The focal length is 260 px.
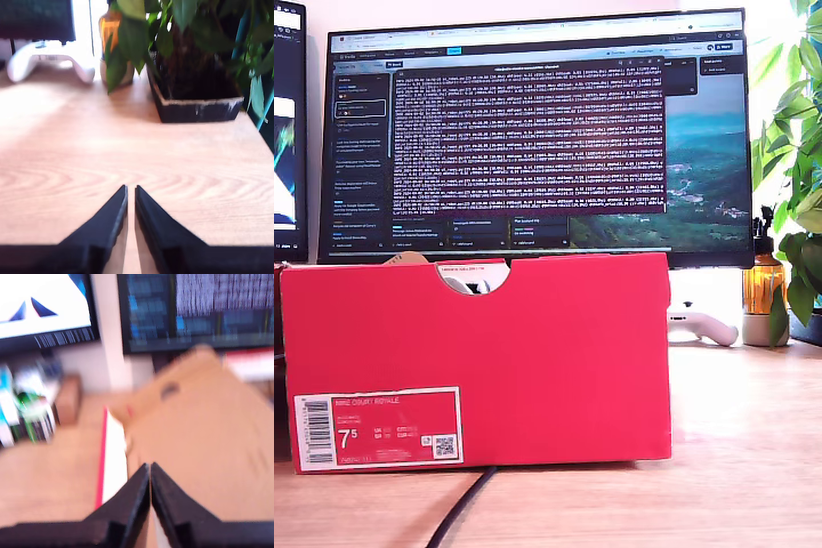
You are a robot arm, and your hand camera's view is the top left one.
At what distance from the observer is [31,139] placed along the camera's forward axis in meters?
0.360

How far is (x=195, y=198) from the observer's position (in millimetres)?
297

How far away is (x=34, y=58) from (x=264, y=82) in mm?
423

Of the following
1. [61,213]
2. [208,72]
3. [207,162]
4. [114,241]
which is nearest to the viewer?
[114,241]

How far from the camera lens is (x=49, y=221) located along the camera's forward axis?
0.877 ft

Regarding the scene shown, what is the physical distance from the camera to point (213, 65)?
1.457 feet

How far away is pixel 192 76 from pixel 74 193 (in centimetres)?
27.2

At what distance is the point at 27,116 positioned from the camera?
40.0 cm

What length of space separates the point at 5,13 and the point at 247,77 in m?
0.354

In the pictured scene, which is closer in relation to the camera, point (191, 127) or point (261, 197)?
point (261, 197)

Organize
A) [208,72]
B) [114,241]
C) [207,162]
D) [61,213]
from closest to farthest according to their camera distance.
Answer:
1. [114,241]
2. [61,213]
3. [207,162]
4. [208,72]

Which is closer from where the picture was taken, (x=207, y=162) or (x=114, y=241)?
(x=114, y=241)

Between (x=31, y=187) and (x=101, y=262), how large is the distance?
0.258 meters

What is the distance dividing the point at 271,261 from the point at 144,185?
0.841 ft

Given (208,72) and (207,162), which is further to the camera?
(208,72)

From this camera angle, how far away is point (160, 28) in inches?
13.86

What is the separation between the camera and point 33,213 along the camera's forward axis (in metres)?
0.274

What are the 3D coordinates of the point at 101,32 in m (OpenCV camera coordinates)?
(-0.057, -0.171, 0.424)

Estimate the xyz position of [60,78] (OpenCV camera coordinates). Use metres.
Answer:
(-0.145, -0.111, 0.490)

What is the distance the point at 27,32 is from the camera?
0.338 m

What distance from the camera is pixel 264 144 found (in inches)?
14.58

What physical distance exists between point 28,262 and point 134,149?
301mm

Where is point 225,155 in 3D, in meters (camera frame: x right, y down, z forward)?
(0.117, 0.024, 0.352)
